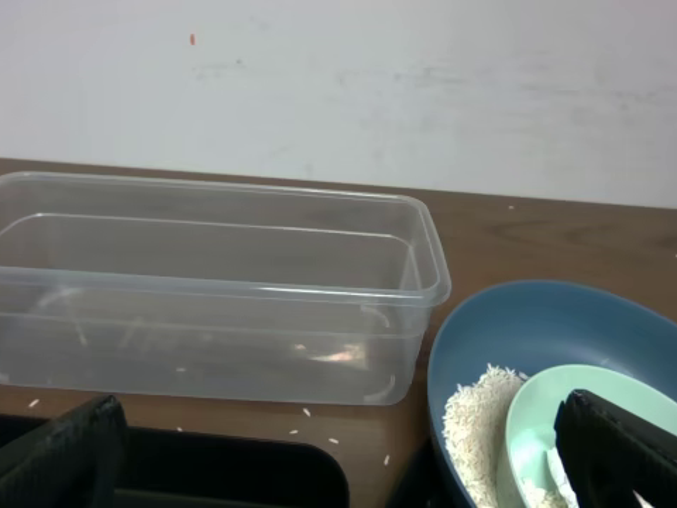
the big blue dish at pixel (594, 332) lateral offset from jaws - Right: 17 cm.
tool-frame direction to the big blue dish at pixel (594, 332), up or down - Down.
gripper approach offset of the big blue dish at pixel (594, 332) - 18 cm.
